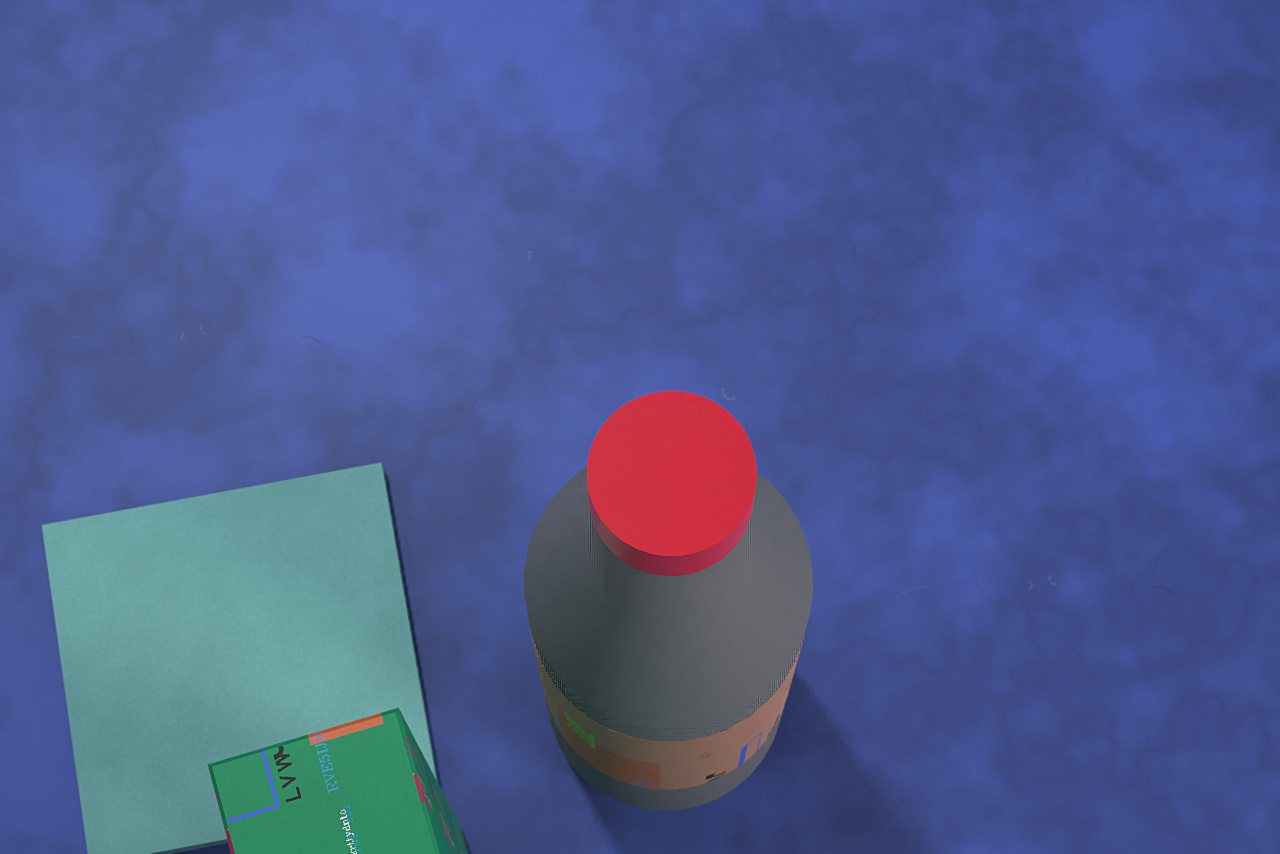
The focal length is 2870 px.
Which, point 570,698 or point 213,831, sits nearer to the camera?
point 570,698

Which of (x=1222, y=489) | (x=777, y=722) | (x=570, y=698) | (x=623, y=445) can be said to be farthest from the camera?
(x=1222, y=489)

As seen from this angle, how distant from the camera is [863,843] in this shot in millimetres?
719

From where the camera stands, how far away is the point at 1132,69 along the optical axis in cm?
77.2

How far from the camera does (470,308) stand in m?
0.755

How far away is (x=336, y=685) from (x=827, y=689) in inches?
4.88

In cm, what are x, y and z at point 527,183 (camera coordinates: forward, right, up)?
(76.4, -3.0, 6.5)

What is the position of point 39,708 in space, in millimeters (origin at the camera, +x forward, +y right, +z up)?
(728, -152, -71)

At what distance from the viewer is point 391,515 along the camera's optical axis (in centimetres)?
73.9

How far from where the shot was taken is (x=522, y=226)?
0.761 meters

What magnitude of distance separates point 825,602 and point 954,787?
0.057 m

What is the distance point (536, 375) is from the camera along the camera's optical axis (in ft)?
2.462

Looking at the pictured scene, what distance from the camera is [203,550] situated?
0.731m

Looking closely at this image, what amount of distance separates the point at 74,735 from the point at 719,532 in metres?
0.273

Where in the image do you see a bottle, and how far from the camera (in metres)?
[667,605], 0.542 metres

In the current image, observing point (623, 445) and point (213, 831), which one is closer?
point (623, 445)

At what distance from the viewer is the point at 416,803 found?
0.538 meters

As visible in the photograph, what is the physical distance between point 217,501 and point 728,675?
20.4 centimetres
